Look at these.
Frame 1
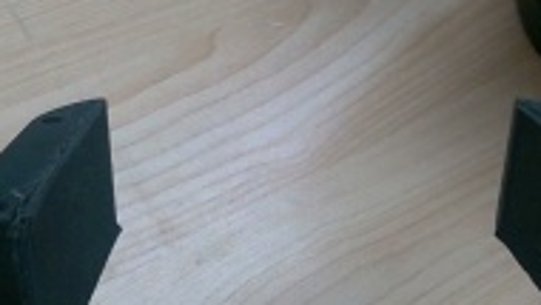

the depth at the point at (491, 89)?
25.4 centimetres
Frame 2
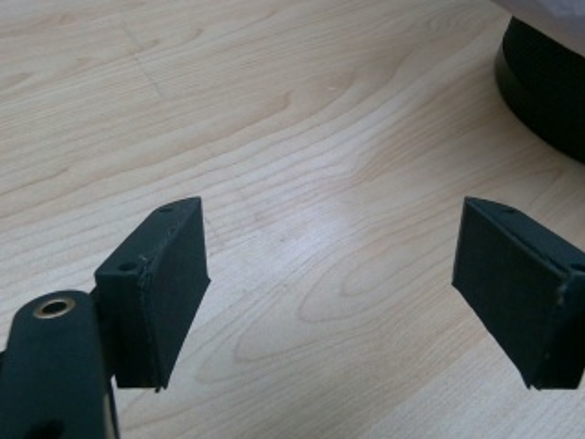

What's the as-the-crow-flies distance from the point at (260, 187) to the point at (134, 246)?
12.2 centimetres
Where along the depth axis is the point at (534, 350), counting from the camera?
7.6 centimetres
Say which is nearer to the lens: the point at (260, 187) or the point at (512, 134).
the point at (260, 187)
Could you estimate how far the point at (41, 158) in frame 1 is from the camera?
8.5 centimetres
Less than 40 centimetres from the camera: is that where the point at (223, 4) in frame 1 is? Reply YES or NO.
YES
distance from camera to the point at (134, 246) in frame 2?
8.1 centimetres
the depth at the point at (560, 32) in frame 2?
15.3 centimetres
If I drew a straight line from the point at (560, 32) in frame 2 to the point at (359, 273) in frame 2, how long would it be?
12.5 centimetres
